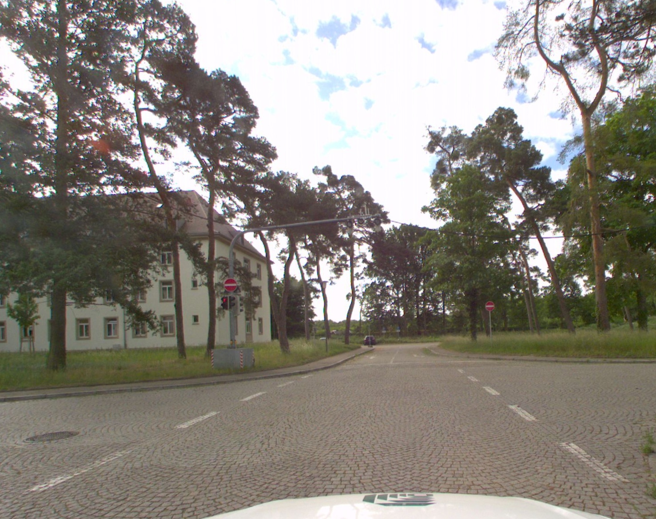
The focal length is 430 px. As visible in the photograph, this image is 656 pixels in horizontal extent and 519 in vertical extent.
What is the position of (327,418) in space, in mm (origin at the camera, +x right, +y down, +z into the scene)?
(0, 2866, 7664)

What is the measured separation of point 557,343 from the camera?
21507mm

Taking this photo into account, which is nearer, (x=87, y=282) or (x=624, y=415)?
(x=624, y=415)

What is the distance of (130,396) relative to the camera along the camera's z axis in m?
13.6

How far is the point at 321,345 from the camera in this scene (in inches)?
1319

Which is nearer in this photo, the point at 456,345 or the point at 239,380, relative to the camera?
the point at 239,380

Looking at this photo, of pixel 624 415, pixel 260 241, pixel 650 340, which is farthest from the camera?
pixel 260 241

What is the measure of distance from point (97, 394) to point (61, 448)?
8.55m

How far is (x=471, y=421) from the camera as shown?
6627mm

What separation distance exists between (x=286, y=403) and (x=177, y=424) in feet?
8.08

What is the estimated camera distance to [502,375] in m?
13.5

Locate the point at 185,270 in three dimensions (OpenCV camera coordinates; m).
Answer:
(-13.84, 1.36, 46.43)

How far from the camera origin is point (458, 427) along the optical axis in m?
6.29

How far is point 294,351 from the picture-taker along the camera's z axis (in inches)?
1090

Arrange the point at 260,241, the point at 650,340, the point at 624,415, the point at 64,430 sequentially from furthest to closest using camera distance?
the point at 260,241
the point at 650,340
the point at 64,430
the point at 624,415

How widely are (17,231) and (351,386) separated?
44.1 ft

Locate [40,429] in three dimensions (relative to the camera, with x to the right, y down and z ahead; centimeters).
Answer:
(-531, 319, 859)

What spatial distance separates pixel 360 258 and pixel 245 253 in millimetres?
13758

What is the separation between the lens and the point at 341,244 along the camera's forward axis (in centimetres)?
2869

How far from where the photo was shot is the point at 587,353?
64.1 ft

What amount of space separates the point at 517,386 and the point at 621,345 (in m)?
12.5

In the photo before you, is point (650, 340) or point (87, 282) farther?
point (650, 340)

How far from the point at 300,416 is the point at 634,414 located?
237 inches
